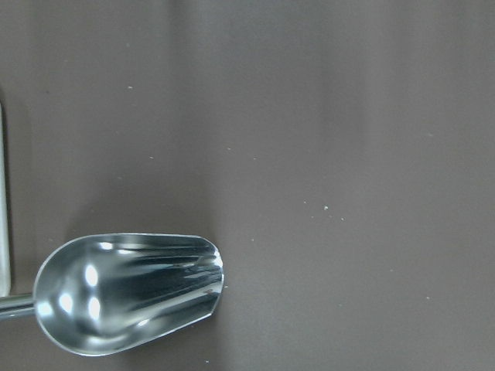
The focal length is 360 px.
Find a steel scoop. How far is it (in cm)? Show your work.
Position in the image: (128, 289)
Edge pixels: (108, 234), (114, 353)
Apparent size = √((114 - 108)² + (353 - 234)²) = 119 px
True size ≈ 9.9 cm
Depth = focal length × true size / apparent size = 360 × 9.9 / 119 = 29.9 cm
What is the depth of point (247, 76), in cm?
31.3
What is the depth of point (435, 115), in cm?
31.1
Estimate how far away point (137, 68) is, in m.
0.315
